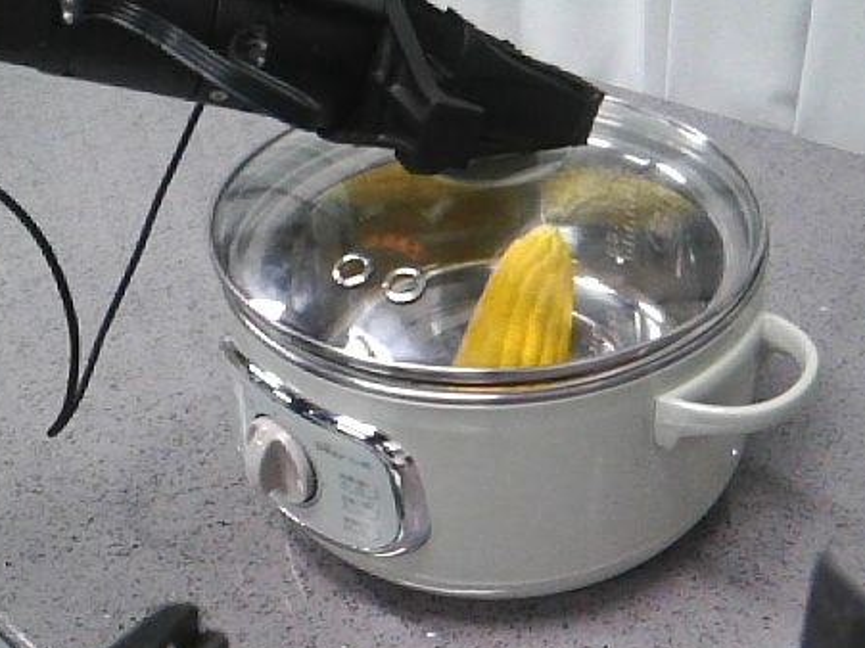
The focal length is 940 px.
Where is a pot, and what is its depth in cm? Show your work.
Pixel: (495, 468)
Endpoints: (234, 386), (788, 319)
Size in pixels = √((788 − 234)² + (386 − 319)²) = 558 px
Real size ≈ 22.5 cm
Depth = focal length × real size ÷ size in pixels = 940 × 22.5 ÷ 558 = 37.9 cm
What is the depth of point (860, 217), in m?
0.66
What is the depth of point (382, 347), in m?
0.47
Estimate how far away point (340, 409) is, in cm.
35.2
